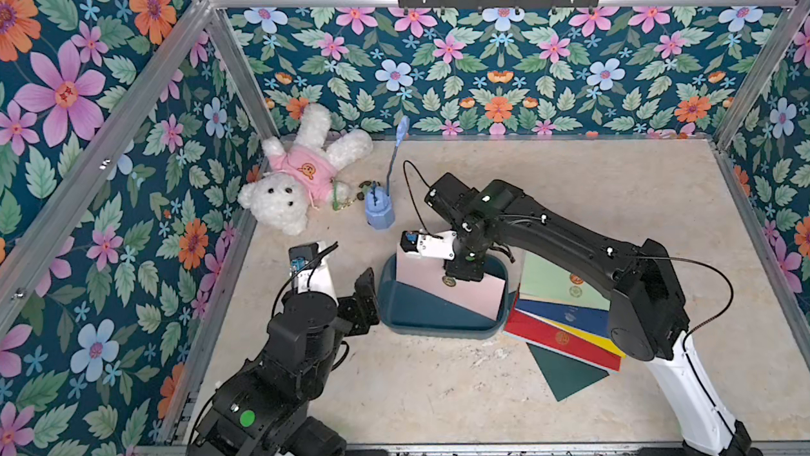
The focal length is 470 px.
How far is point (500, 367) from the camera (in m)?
0.865
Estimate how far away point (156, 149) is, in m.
0.850
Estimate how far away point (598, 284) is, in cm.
57.4
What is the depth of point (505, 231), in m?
0.639
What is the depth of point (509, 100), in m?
1.176
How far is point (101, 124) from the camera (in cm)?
71.5
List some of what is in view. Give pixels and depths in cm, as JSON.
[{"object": "red envelope", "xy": [522, 326], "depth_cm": 91.6}, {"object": "white teddy bear pink shirt", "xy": [301, 177], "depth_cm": 104.2}, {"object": "dark green envelope", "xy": [563, 375], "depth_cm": 85.6}, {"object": "metal hook rail", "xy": [518, 0], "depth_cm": 93.2}, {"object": "dark blue envelope", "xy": [600, 320], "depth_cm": 91.2}]
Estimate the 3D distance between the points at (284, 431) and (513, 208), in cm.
37.3
